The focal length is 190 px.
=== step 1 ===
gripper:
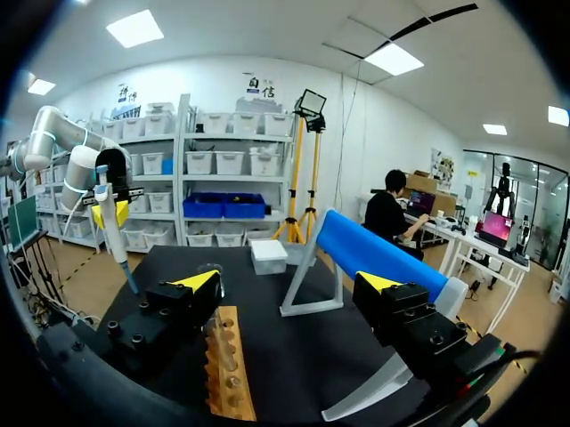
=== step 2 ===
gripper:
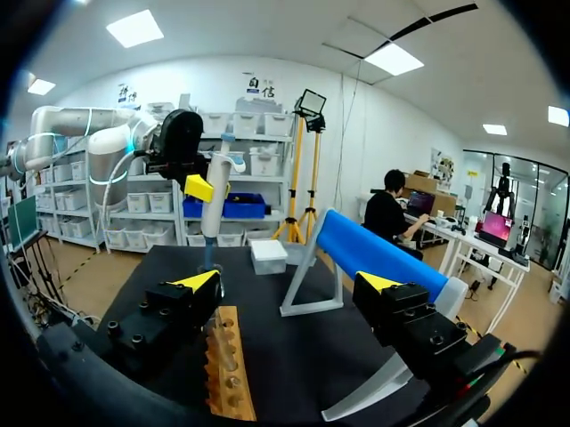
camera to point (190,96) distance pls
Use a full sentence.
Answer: Measured from the camera, point (190,96) is 1.86 meters away.
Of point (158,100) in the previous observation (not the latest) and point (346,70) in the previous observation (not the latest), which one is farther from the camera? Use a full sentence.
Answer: Of point (346,70) in the previous observation (not the latest) and point (158,100) in the previous observation (not the latest), the more distant from the viewpoint is point (346,70) in the previous observation (not the latest).
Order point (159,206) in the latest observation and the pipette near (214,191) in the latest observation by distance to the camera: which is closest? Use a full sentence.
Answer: In the depth comparison of point (159,206) in the latest observation and the pipette near (214,191) in the latest observation, the closer one is the pipette near (214,191) in the latest observation.
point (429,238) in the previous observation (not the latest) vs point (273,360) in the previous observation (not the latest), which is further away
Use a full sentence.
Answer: Comparing how far point (429,238) in the previous observation (not the latest) and point (273,360) in the previous observation (not the latest) are from the camera, the farther is point (429,238) in the previous observation (not the latest).
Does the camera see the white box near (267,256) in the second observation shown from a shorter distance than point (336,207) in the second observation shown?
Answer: Yes
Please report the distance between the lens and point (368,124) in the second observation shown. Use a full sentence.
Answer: As far as I can tell, point (368,124) in the second observation shown is 2.58 meters from the camera.
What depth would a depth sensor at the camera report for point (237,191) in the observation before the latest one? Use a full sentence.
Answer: Seen from the camera, point (237,191) in the observation before the latest one lies at a depth of 2.35 meters.
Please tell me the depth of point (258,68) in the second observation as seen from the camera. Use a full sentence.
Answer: The camera sees point (258,68) in the second observation at a depth of 1.98 meters.
